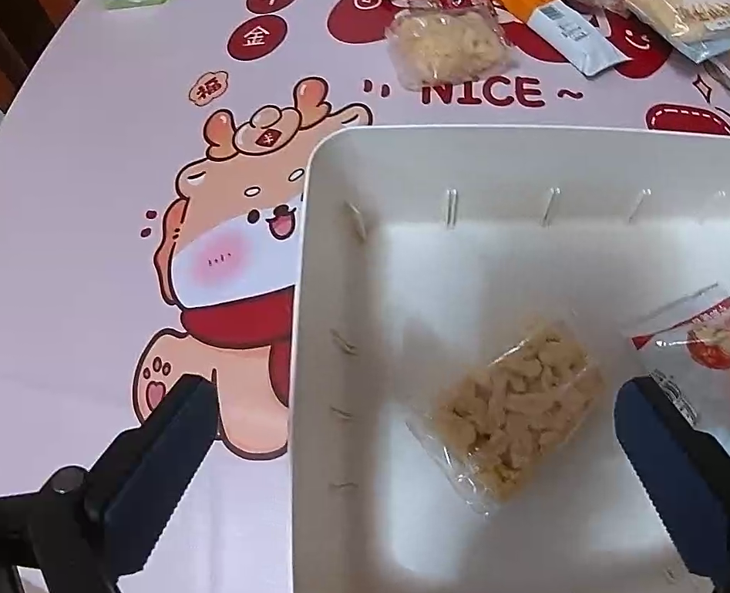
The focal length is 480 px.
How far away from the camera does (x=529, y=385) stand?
21.9cm

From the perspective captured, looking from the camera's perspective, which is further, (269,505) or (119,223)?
(119,223)

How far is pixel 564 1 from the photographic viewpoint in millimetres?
336

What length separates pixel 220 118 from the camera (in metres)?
0.33

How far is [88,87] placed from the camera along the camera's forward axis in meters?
0.38

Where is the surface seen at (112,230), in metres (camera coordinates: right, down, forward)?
(-0.186, -0.043, 0.310)

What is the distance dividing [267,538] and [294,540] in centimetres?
9.6

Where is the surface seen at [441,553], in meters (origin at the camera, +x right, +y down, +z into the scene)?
(0.036, 0.134, 0.218)

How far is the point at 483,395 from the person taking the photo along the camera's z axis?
0.22 meters

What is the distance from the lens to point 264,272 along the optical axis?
0.933ft

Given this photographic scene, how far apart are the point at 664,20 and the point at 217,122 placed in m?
0.37

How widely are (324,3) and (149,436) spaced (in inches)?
16.03

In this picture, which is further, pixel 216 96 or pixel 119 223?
pixel 216 96

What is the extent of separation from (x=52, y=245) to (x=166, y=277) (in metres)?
0.12

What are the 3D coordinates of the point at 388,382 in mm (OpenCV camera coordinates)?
(12, 46, 252)

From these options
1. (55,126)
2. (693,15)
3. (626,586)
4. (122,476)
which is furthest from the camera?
(55,126)

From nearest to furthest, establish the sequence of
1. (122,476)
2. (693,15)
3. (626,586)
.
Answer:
1. (122,476)
2. (626,586)
3. (693,15)

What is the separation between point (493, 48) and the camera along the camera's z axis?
1.008 ft

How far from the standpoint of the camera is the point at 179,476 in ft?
0.30

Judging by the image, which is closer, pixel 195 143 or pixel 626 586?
pixel 626 586

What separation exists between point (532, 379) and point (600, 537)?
10.1cm

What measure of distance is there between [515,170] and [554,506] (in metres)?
0.18

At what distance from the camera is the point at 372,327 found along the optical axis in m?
0.26
